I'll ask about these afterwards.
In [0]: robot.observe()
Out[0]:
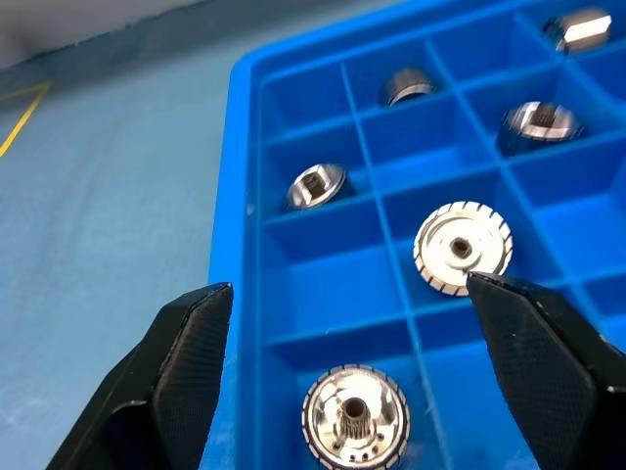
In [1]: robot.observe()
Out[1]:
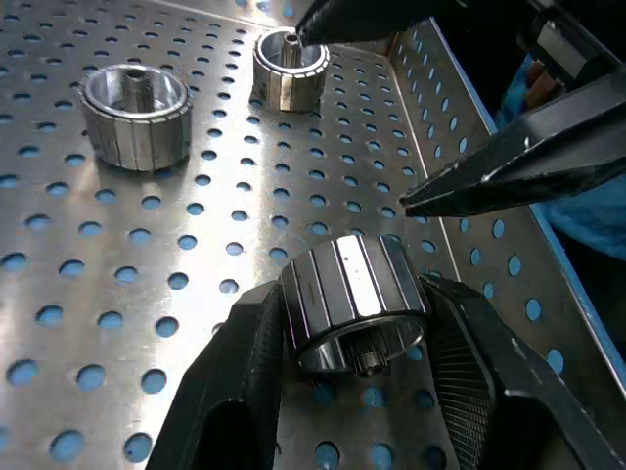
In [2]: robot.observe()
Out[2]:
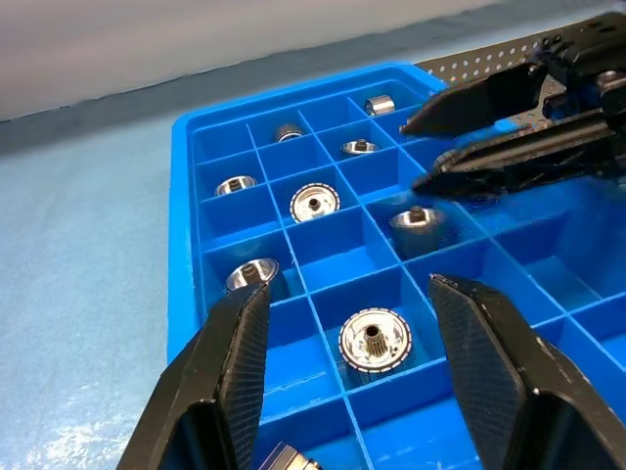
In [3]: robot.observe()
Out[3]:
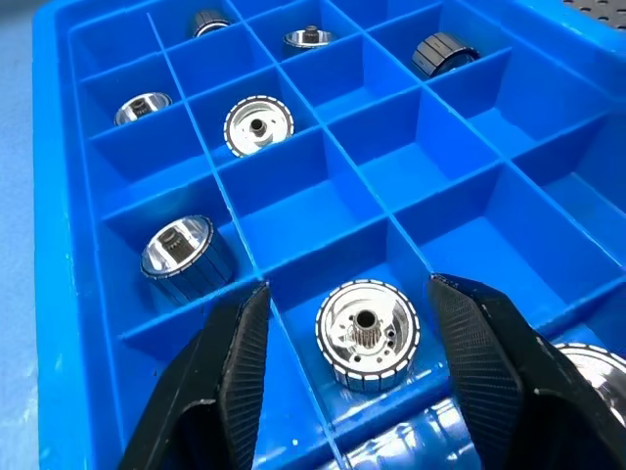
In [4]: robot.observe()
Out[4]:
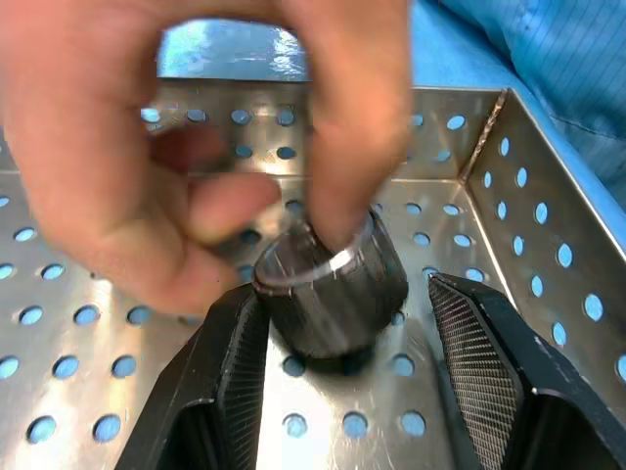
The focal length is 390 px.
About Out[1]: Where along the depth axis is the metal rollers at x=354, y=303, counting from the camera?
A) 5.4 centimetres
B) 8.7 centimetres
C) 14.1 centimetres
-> B
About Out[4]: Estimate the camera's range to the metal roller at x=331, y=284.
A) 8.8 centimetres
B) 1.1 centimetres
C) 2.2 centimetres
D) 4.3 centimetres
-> A
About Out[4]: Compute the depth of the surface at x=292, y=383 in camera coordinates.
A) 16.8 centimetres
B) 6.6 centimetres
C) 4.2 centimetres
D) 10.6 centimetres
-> D
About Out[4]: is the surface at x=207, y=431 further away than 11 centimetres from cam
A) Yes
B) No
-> B
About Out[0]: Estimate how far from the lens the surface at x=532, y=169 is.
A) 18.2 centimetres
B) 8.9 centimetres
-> A
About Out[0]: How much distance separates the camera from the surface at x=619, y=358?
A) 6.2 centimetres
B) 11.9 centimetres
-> A
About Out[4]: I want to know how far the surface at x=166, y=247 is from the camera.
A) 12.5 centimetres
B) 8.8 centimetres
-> B
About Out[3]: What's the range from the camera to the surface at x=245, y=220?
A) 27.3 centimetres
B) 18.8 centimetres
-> B
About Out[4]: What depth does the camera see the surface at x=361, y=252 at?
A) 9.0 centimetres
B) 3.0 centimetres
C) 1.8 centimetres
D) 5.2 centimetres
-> A
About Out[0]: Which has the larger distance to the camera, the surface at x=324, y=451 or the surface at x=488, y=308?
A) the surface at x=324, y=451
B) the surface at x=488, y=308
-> A
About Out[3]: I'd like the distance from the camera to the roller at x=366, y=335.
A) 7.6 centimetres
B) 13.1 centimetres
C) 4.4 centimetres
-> B
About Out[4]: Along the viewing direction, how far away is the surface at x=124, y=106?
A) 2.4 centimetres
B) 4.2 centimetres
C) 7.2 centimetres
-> C
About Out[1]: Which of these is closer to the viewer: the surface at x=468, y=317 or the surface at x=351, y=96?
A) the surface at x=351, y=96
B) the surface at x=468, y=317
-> B
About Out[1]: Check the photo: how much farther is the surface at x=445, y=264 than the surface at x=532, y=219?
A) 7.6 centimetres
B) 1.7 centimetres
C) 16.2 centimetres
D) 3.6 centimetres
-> D
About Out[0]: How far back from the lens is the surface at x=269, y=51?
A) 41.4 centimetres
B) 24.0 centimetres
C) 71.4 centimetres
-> B
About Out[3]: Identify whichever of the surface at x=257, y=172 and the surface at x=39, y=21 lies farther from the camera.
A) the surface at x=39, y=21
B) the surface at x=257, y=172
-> A
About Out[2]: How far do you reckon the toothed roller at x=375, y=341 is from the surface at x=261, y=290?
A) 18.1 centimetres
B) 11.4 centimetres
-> B
